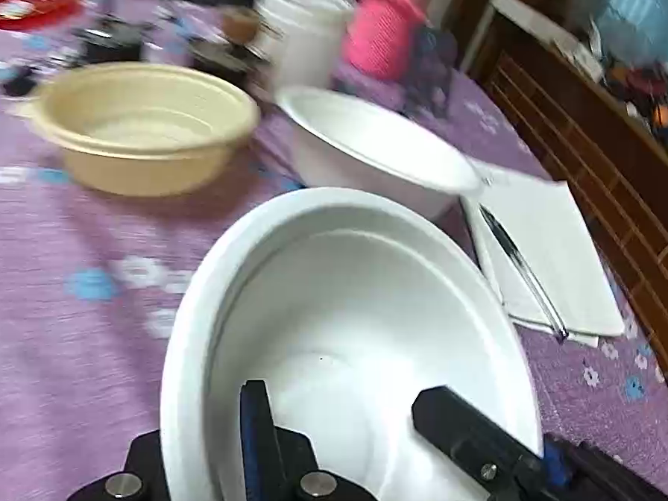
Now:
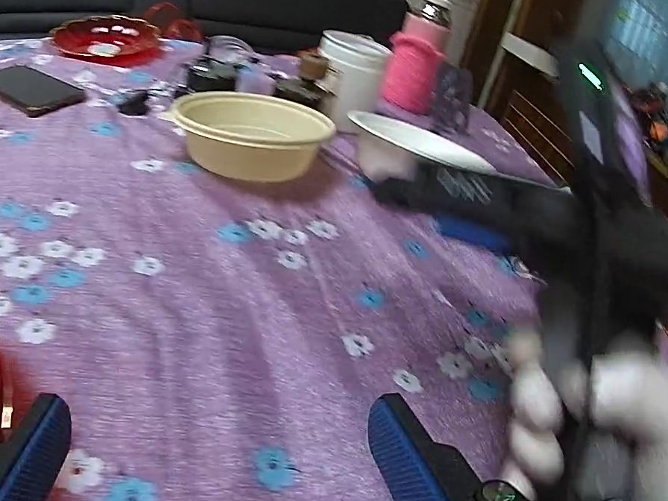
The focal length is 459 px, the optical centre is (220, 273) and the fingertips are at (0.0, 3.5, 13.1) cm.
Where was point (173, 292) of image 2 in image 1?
out of view
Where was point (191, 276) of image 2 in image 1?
[23, 355]
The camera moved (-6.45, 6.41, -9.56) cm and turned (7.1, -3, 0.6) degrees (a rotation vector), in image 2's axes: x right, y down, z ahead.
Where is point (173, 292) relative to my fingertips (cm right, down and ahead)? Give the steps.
Match in image 1: out of view, so can't triangulate
Depth ≈ 28.4 cm
Right of the camera = (x - centre x) * depth / focal length = (173 - 220) * 28.4 / 459 = -2.9 cm
Down from the camera = (y - centre y) * depth / focal length = (292 - 273) * 28.4 / 459 = 1.2 cm
From the fingertips = (right, down, depth) - fingertips = (-2.9, 1.2, 28.4) - (0.0, 3.5, 13.1) = (-2.9, -2.3, 15.3) cm
Between the fingers? no
